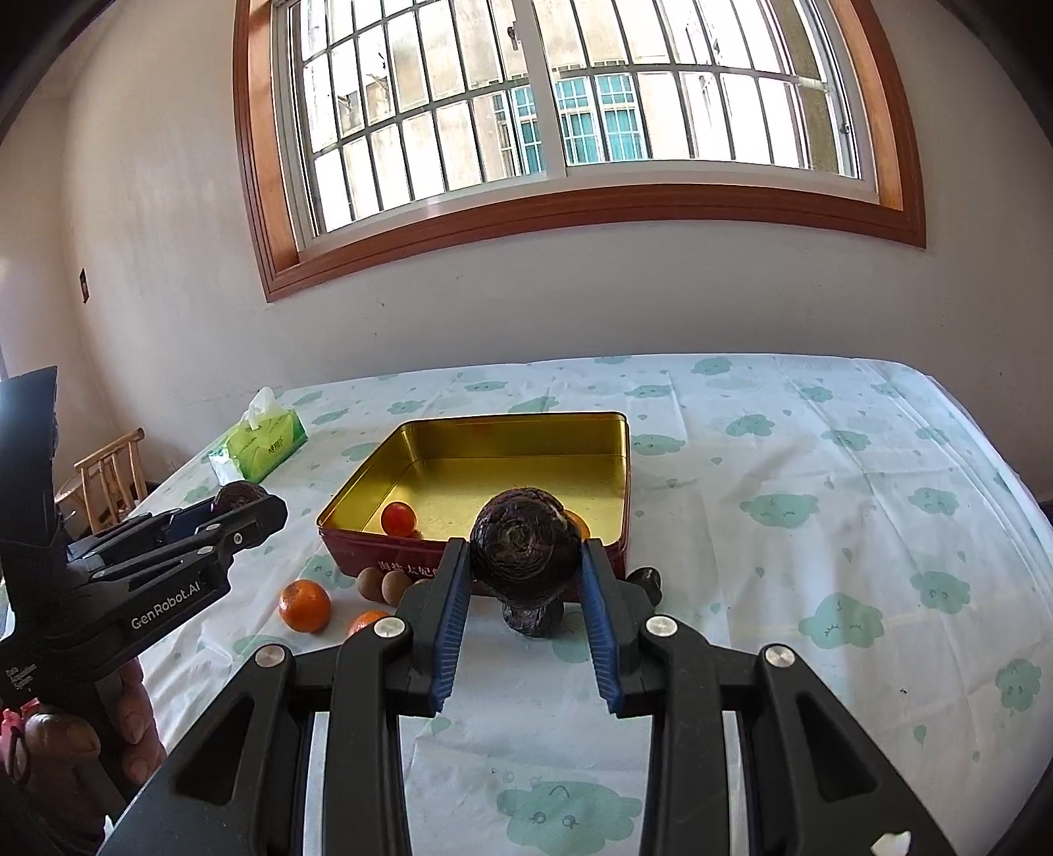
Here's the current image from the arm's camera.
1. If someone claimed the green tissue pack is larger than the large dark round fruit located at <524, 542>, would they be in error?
No
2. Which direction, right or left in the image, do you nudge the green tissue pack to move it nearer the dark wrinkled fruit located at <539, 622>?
Right
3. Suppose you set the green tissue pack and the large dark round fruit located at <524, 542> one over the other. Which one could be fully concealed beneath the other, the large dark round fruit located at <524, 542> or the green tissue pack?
The large dark round fruit
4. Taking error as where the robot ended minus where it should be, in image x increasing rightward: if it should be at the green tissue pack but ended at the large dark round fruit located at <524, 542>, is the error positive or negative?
Positive
